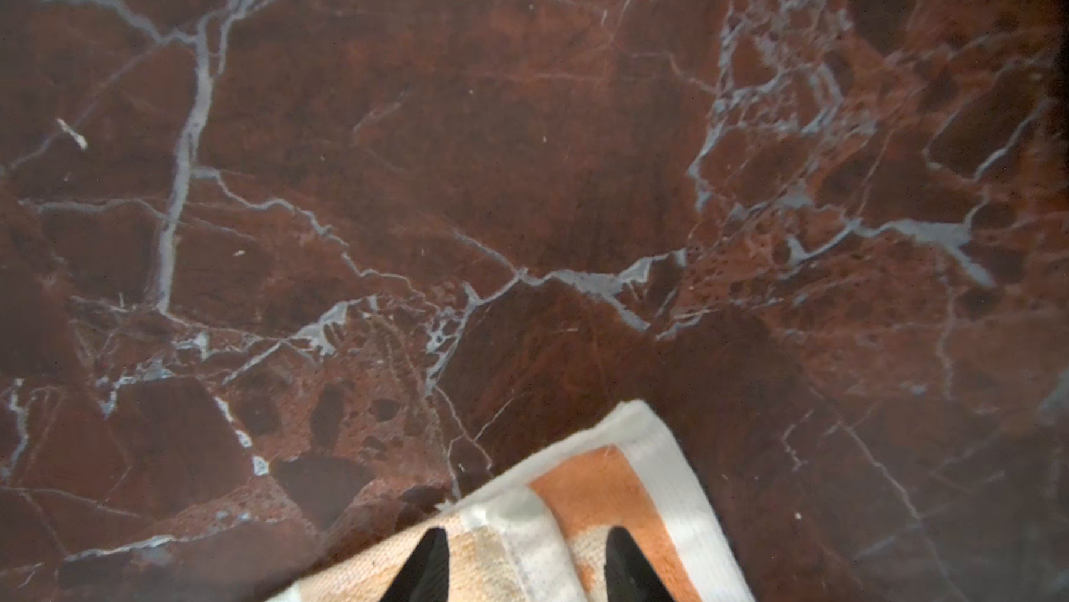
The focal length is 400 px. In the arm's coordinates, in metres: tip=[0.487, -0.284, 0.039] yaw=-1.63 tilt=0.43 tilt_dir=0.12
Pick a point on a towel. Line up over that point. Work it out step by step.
Towel: at (526, 530)
Where the gripper would land: (528, 515)
Error right in the picture ≈ 0.000 m
Error up in the picture ≈ -0.004 m
Picture right, in the arm's axes = (cos(yaw), sin(yaw)) = (cos(-1.63), sin(-1.63)) = (-0.059, -0.998)
Picture up, in the arm's axes = (-sin(yaw), cos(yaw)) = (0.998, -0.059)
Move = error right · picture right + error up · picture up = 0.000 · (-0.059, -0.998) + (-0.004) · (0.998, -0.059) = (-0.004, 0.000) m
Target = tip + move = (0.487, -0.284) + (-0.004, 0.000) = (0.483, -0.284) m
Distance to move = √((-0.004)² + 0.000²) = 0.004 m
Lined up to begin with (within 0.02 m)? 0.004 < 0.02, so yes
